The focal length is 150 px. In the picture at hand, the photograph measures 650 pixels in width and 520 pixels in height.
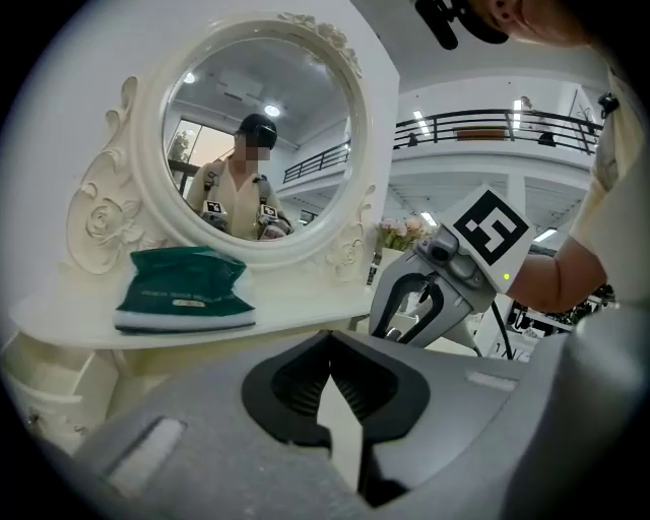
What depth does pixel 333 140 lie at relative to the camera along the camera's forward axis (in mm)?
3596

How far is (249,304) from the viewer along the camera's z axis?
0.177 metres

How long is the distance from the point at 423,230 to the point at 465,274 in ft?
1.333

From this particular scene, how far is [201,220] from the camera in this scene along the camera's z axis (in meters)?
0.198

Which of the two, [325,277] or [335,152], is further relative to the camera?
[335,152]

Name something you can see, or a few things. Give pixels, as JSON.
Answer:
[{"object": "mirror", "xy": [259, 141]}]

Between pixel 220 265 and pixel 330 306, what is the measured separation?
213 millimetres

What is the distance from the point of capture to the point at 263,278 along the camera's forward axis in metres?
0.293

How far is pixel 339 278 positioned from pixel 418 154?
106.06 inches

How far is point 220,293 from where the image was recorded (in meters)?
0.152

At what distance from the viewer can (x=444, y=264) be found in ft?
0.440

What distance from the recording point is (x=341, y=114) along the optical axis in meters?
3.314

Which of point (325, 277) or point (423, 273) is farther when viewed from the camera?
point (325, 277)

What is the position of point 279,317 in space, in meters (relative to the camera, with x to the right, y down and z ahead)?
(-0.072, 0.092, 0.219)

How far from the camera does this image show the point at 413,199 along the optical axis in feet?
11.143

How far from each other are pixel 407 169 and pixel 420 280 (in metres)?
2.845

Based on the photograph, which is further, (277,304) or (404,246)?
(404,246)

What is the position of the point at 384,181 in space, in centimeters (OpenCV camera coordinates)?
(22.6, -29.9, 55.0)
